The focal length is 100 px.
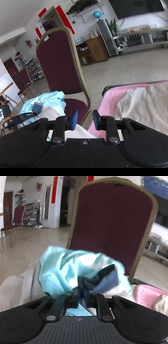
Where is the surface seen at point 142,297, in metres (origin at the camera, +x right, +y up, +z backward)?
(0.300, -0.181, -0.400)

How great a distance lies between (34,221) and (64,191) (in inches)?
70.28

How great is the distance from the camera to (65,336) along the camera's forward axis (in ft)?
0.13

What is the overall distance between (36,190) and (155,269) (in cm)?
492.2

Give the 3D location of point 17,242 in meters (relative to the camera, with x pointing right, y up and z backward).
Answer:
(-1.672, 0.492, -1.992)

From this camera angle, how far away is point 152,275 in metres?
1.28

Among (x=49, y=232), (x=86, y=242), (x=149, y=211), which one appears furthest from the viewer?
(x=49, y=232)

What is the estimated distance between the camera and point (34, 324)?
0.151 ft

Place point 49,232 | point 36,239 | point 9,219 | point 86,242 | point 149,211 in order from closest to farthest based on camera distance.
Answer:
point 149,211 < point 86,242 < point 36,239 < point 49,232 < point 9,219

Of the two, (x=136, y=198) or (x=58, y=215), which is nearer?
(x=136, y=198)

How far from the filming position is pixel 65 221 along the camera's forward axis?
143.93 inches

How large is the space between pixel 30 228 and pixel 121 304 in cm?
406.6

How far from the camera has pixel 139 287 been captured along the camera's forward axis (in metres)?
0.46

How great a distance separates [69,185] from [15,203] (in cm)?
285.7

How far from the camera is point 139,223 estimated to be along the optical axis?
0.33m

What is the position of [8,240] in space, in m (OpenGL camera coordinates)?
(-2.135, 0.602, -2.111)

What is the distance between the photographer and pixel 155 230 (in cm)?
169.5

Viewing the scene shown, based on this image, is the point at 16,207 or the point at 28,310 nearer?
the point at 28,310

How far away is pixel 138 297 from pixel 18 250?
204.2 cm

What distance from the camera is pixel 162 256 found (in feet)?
5.38

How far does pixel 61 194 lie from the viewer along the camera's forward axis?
2.88 metres

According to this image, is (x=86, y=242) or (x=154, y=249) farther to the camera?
(x=154, y=249)

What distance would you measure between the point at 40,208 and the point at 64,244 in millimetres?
2674
